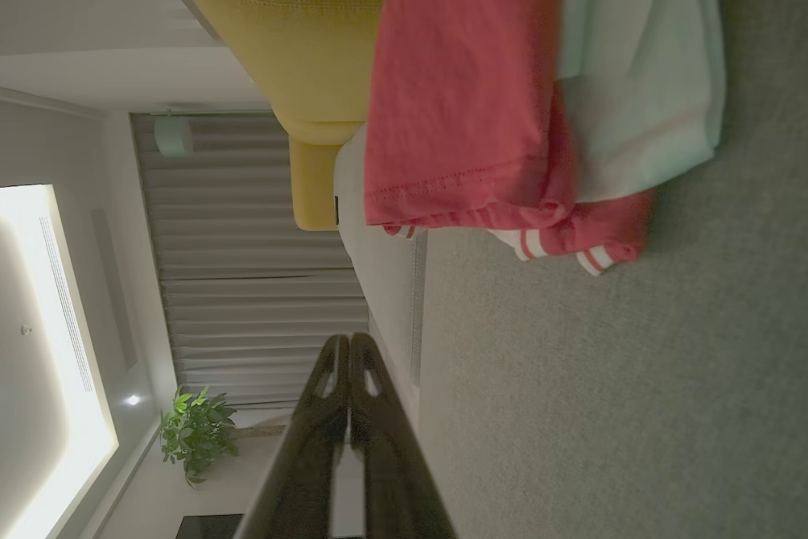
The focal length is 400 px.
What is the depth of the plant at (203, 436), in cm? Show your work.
True size ~ 57.4 cm
Endpoints: (163, 439), (229, 435)
Size in the image = sqrt((229 - 163)**2 + (439 - 435)**2) = 66 px
Distance = focal length * true size / size in the image = 400 * 57.4 / 66 = 347.9 cm
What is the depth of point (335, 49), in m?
0.583
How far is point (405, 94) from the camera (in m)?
0.181
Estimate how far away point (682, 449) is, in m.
0.124
